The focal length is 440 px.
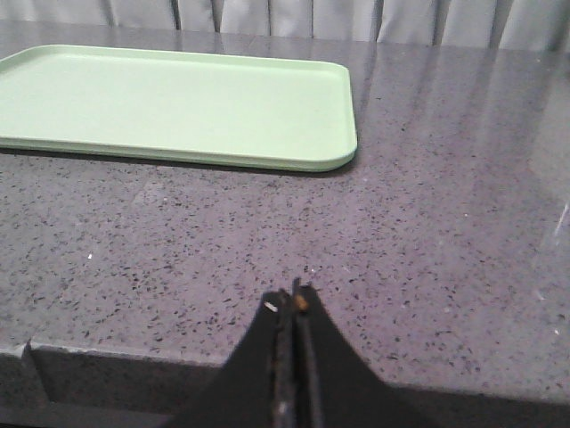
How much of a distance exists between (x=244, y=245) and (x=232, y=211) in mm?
35

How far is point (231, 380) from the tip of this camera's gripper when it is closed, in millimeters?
44

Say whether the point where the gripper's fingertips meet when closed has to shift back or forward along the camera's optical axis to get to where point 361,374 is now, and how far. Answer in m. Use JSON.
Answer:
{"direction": "back", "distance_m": 0.042}

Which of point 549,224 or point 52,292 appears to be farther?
point 549,224

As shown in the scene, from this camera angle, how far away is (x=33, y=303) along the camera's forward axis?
0.652 ft

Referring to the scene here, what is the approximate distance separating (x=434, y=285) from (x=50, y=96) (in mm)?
380

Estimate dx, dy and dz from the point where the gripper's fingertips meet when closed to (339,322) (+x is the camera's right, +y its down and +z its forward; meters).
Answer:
(0.023, 0.021, 0.079)

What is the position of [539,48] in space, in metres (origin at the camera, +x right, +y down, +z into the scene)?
(0.395, -0.238, 0.679)

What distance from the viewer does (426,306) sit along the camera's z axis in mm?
206

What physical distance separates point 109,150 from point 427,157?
9.33 inches

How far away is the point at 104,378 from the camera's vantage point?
0.602 ft

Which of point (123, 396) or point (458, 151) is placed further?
point (458, 151)

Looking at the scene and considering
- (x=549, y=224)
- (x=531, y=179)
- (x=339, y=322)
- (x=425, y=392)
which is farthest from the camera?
(x=531, y=179)

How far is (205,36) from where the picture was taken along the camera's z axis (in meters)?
0.694

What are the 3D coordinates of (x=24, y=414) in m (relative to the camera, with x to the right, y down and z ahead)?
(-0.113, 0.092, 0.194)

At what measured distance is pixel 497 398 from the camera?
0.552 feet

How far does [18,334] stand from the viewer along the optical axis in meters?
0.184

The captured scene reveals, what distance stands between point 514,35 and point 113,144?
0.632m

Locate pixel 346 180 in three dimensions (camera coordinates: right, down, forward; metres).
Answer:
(0.045, -0.016, 0.306)

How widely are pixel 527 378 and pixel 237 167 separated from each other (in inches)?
8.47

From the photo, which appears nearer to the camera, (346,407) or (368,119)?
(346,407)

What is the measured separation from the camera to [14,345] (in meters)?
0.179

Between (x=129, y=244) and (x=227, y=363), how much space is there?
0.173m

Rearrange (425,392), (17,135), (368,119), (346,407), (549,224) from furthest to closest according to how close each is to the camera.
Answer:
(368,119) → (17,135) → (549,224) → (425,392) → (346,407)

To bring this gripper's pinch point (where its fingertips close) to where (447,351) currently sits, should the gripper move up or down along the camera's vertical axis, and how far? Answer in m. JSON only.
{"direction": "down", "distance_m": 0.030}

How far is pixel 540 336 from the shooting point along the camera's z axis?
193 millimetres

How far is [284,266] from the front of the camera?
0.743ft
